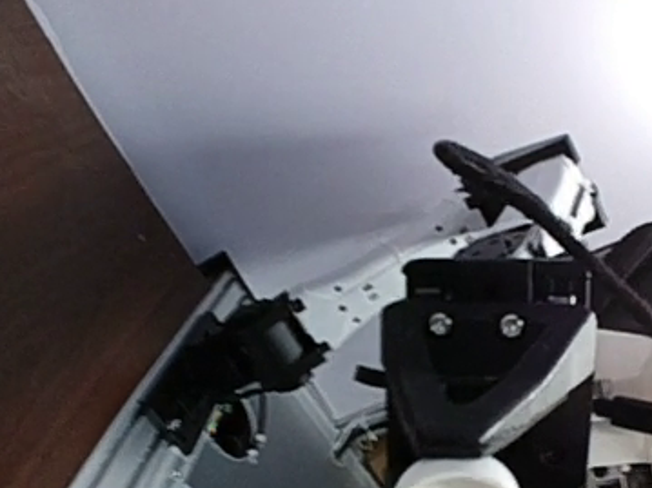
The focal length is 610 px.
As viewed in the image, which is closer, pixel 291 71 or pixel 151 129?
pixel 291 71

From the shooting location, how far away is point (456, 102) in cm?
70.1

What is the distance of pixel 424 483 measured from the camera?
113 millimetres

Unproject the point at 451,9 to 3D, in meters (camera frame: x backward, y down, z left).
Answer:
(-0.667, -0.274, -0.140)

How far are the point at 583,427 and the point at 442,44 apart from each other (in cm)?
58.7

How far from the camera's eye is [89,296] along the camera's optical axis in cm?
54.3

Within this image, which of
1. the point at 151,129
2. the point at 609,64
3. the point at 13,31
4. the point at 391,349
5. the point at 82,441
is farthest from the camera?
the point at 151,129

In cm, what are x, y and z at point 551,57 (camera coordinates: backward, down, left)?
(-66.5, -22.6, -25.8)

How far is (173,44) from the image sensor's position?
0.73 metres

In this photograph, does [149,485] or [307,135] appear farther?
[307,135]

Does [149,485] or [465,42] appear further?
[465,42]

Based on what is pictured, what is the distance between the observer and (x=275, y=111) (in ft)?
2.42

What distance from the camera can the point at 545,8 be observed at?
0.65 metres

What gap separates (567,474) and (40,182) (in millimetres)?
539

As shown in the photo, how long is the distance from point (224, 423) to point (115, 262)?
20.4cm

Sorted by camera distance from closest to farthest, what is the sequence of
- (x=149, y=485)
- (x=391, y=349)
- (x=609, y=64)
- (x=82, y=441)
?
1. (x=391, y=349)
2. (x=82, y=441)
3. (x=149, y=485)
4. (x=609, y=64)

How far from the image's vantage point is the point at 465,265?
207mm

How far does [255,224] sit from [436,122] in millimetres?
263

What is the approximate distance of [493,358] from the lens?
0.17 meters

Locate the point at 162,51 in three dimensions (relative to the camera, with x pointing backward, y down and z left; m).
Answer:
(-0.732, -0.245, 0.206)

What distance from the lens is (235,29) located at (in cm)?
71.1

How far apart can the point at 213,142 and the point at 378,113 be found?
0.21m

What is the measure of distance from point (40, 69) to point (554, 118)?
0.60 m
